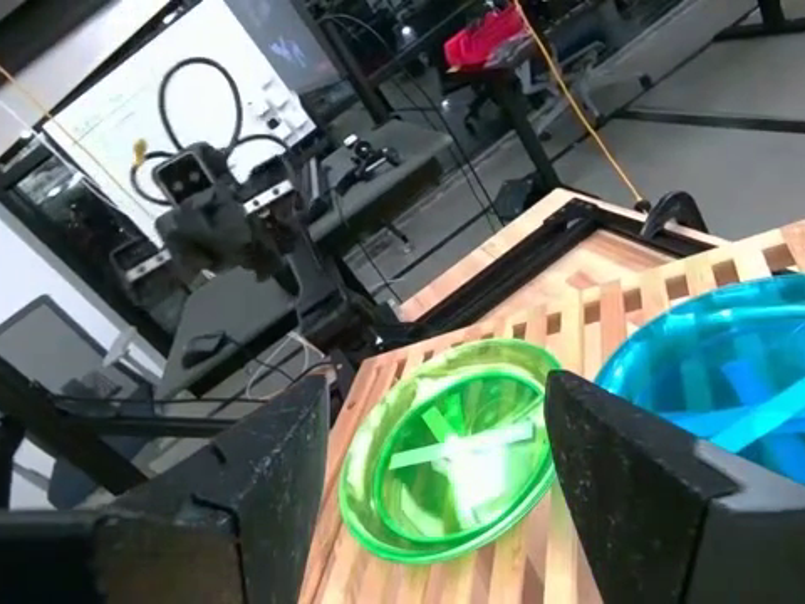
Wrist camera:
Prompt: how much sideways and how much vertical for the gripper to target the green plate at column 453, row 445
Options: left 30 millimetres, down 150 millimetres | left 30 millimetres, up 150 millimetres | right 30 millimetres, up 150 millimetres | right 30 millimetres, down 150 millimetres
Response: right 30 millimetres, down 150 millimetres

Prompt: How far is the fingertip position from the blue plate at column 763, row 393?
Options: 117 millimetres | 64 millimetres | 387 millimetres | 212 millimetres
Response: 212 millimetres

Prompt: Is the green plate at column 453, row 445 beyond where the jaws end up after a 400 millimetres advance along their pointing direction?
Options: No | Yes
Response: No

